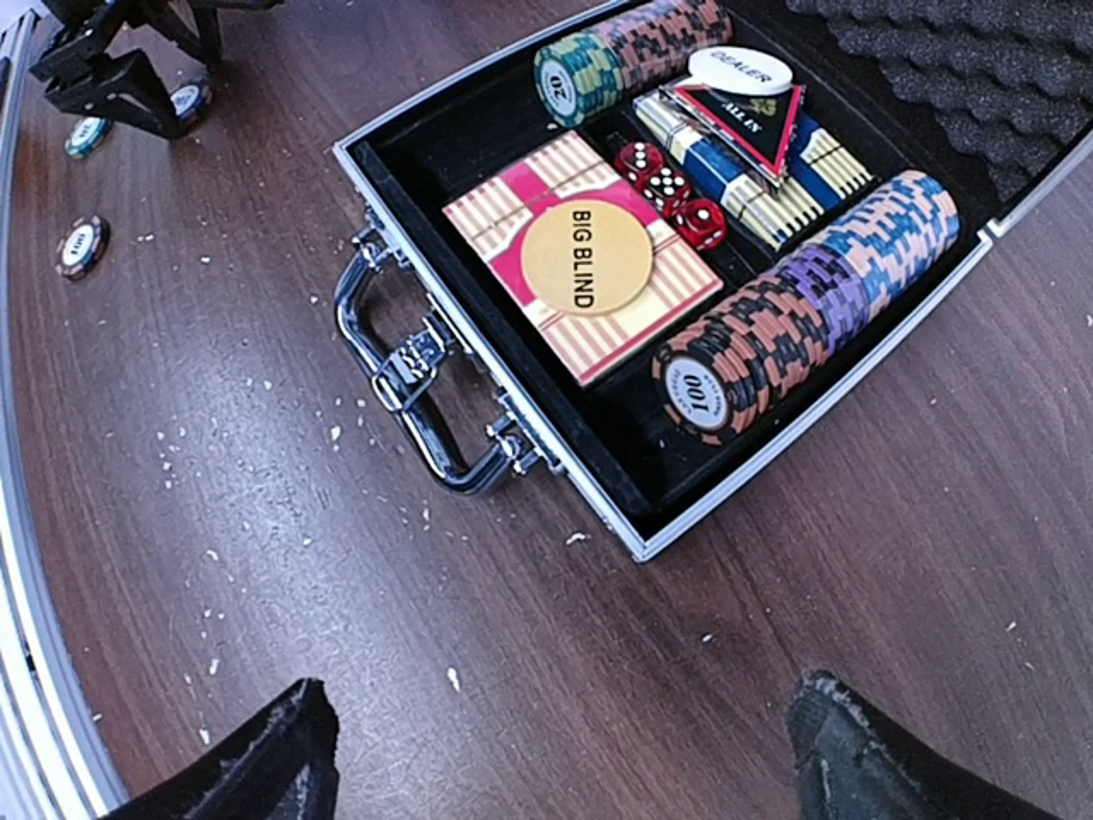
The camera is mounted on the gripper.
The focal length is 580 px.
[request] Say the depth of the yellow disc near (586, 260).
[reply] Roughly 20.1 cm.
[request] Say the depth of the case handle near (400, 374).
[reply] Roughly 20.1 cm.
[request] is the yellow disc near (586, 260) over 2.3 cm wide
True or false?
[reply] True.
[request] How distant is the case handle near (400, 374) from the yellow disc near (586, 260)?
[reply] Roughly 7.7 cm.
